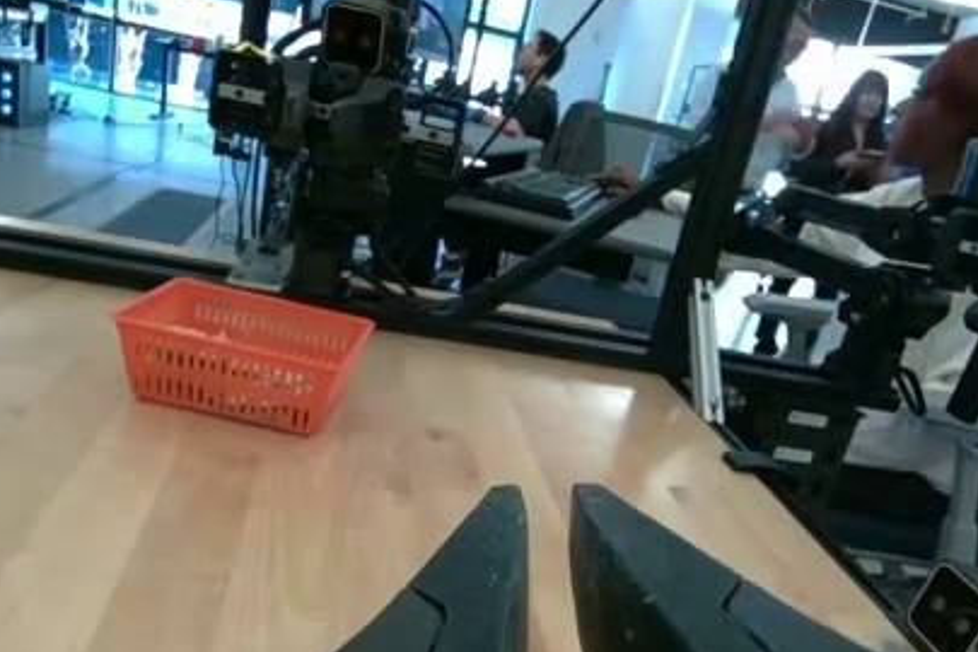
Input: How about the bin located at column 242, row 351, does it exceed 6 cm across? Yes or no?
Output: yes
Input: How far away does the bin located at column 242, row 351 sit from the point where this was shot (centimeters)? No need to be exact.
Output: 48 cm
